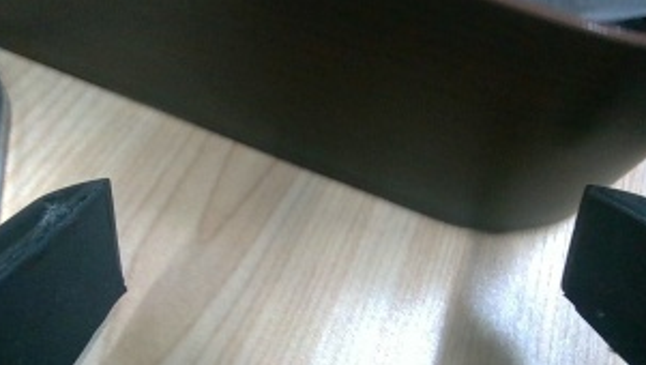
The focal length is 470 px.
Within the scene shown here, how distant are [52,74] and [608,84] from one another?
0.447 feet

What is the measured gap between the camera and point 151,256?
0.352 feet

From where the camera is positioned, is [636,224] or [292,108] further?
[292,108]

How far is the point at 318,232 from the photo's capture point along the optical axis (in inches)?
4.57

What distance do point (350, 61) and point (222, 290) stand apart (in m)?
0.058

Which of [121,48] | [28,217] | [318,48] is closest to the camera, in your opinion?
[28,217]

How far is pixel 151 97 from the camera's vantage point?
12.4 cm

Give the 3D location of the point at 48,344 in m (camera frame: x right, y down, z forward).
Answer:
(-0.039, 0.023, 0.064)

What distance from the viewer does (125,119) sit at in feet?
0.414

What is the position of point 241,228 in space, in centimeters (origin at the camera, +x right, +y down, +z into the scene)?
(-2.0, 1.1, 11.4)

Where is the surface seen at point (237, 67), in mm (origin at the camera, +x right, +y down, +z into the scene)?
(-19, -25, 103)

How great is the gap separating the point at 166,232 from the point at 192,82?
0.122 feet

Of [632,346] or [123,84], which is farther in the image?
[123,84]

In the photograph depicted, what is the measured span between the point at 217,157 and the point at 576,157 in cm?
8.3

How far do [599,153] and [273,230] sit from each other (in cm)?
7.2

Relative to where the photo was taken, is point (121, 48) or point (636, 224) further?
point (121, 48)

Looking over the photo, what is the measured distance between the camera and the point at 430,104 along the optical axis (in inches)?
3.61

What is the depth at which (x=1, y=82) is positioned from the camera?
12.6cm

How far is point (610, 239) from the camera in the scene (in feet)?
0.253

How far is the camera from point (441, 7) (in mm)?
75

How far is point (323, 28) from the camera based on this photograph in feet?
0.282

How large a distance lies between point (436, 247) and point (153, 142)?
3.11 inches

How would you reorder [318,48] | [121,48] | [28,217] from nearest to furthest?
[28,217] → [318,48] → [121,48]
